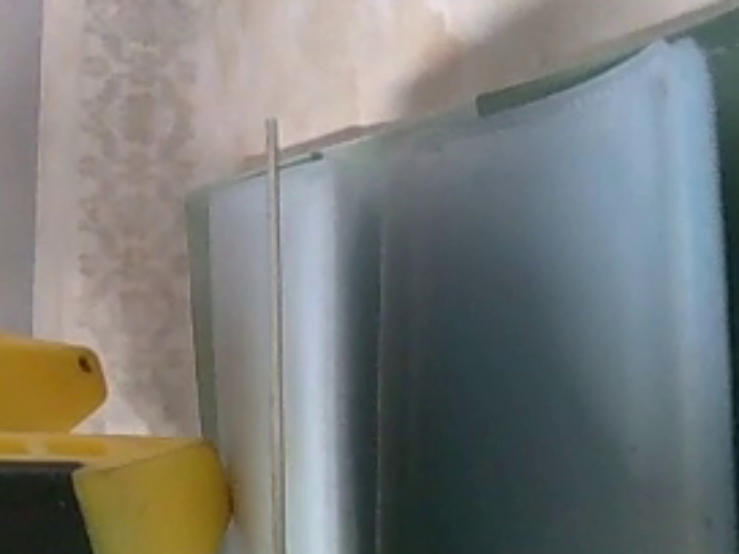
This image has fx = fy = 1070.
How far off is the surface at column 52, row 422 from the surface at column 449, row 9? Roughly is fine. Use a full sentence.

The straight-line distance between the surface at column 449, row 9 and the surface at column 52, row 422 is 179 millimeters.

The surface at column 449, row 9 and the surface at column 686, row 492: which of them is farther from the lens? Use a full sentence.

In terms of distance to the camera, between the surface at column 449, row 9 and the surface at column 686, row 492 the larger belongs to the surface at column 449, row 9.

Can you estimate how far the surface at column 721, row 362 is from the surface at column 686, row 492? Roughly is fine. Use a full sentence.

In the real scene, the surface at column 686, row 492 and the surface at column 721, row 362 are separated by 9 millimeters, point to point.

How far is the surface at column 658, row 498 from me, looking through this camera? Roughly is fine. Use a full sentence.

In this image, the depth of the surface at column 658, row 498 is roughly 76 millimeters.

